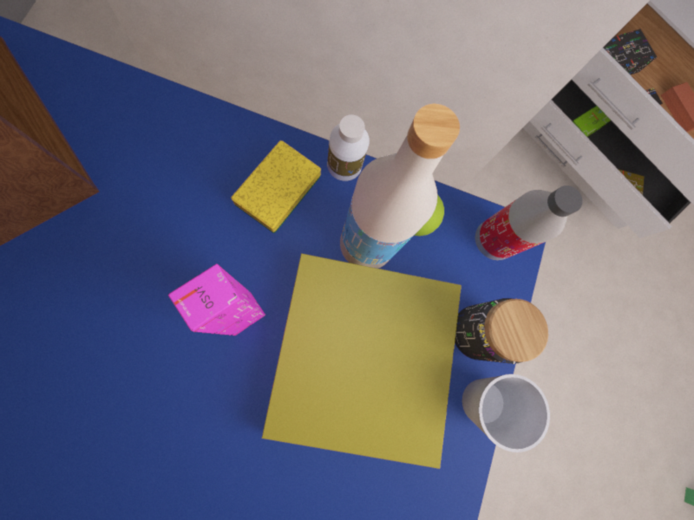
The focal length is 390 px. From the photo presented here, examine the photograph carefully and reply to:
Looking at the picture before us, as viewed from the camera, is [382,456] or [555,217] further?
[382,456]

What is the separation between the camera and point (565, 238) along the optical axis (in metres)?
1.517

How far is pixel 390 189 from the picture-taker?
1.029 ft

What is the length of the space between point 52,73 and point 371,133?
74.7cm

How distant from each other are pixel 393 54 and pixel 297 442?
2.447ft

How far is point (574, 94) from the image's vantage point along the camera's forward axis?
1357 millimetres

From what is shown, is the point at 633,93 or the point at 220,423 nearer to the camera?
the point at 220,423

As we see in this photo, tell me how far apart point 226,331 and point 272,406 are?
0.108 meters

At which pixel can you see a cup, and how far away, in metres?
(508, 411), 0.494 metres

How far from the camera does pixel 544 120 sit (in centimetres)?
127.1

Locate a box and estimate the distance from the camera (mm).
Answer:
(216, 303), 316 mm

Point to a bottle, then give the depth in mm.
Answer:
[398, 191], 310 mm

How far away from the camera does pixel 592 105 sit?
1.355 meters

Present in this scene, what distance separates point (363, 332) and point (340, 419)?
0.343ft

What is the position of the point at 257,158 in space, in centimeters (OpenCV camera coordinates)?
(-12.7, -14.4, 55.0)

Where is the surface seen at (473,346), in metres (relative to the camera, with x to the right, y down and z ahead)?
(0.149, 0.102, 0.462)

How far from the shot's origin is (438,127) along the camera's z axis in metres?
0.246

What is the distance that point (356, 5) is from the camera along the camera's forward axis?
0.727 metres

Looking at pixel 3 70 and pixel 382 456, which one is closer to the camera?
pixel 382 456

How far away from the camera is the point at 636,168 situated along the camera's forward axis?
131.9 cm
